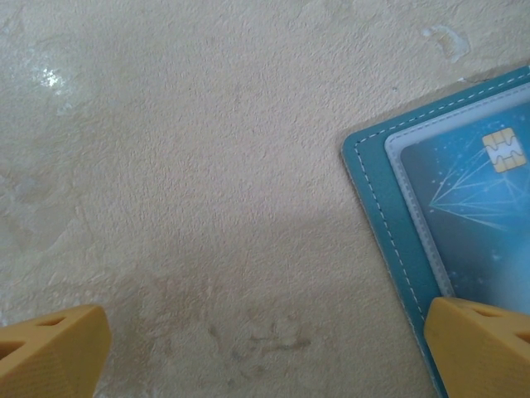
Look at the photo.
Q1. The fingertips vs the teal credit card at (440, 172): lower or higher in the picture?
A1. Lower

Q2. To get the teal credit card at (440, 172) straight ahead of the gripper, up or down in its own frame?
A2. up

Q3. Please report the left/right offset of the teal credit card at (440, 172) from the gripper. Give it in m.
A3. right by 0.049

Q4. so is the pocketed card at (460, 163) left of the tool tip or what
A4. No

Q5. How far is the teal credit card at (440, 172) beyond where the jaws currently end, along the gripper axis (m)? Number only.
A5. 0.015

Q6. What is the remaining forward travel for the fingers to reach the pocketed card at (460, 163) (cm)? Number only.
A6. 1.6

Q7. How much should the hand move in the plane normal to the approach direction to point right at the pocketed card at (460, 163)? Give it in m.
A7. right by 0.055 and up by 0.041

